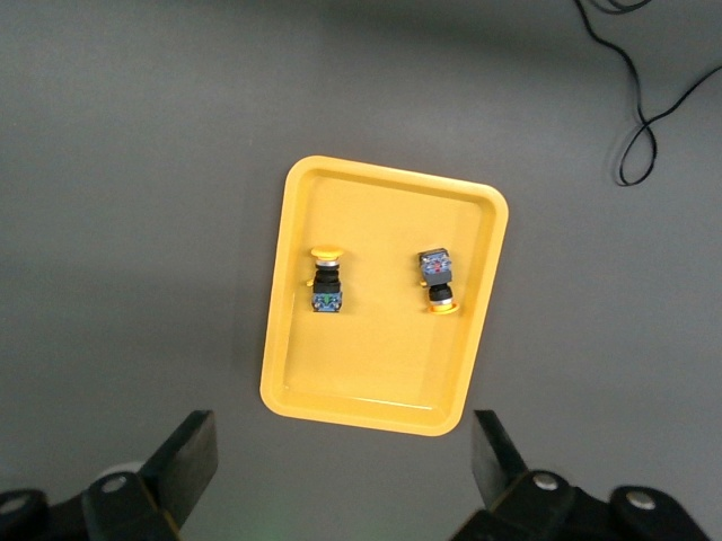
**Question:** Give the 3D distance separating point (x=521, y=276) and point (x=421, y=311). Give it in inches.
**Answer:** ~5.4 inches

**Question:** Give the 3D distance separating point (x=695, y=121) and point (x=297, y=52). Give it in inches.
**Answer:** ~19.0 inches

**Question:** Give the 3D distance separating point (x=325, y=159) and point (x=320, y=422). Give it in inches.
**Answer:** ~13.8 inches

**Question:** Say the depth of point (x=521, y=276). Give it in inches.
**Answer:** ~22.1 inches

